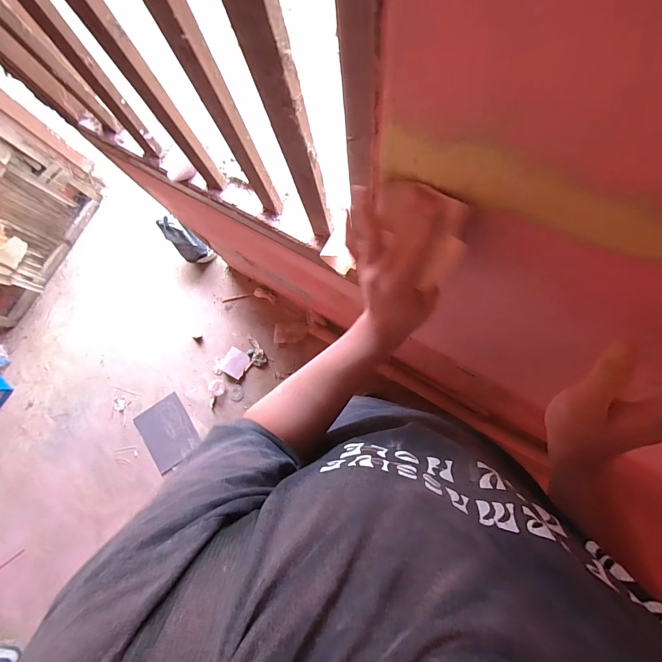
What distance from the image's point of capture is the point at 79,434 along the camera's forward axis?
1.58 metres

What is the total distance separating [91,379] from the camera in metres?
1.58

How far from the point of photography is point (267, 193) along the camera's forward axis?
1.962 ft

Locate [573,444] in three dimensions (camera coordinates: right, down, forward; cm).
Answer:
(21.1, 9.9, 29.9)

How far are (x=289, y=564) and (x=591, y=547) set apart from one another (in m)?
0.28

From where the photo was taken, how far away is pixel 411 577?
0.19 m

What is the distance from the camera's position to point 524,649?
16.2 cm

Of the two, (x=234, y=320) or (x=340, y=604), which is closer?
(x=340, y=604)

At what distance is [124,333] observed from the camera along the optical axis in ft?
5.27

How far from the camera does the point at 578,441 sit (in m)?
0.29

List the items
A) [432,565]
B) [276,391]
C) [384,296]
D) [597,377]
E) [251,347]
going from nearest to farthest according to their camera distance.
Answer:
[432,565]
[597,377]
[384,296]
[276,391]
[251,347]

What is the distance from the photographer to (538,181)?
0.22 metres

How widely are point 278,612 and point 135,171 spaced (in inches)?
37.92

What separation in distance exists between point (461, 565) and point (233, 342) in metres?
1.45

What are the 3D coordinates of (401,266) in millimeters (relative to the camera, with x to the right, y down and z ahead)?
(66, -60, 321)

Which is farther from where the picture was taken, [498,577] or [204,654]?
[498,577]

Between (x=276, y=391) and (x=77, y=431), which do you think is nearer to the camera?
(x=276, y=391)

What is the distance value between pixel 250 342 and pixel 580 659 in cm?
145.6

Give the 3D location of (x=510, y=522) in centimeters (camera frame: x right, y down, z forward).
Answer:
(13.9, 14.9, 26.7)

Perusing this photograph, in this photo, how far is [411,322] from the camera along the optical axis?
0.37 metres

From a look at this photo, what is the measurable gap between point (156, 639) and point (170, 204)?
1067 millimetres

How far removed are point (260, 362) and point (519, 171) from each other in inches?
55.04

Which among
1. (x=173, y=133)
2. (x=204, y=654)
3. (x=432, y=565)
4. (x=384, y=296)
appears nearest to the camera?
(x=204, y=654)
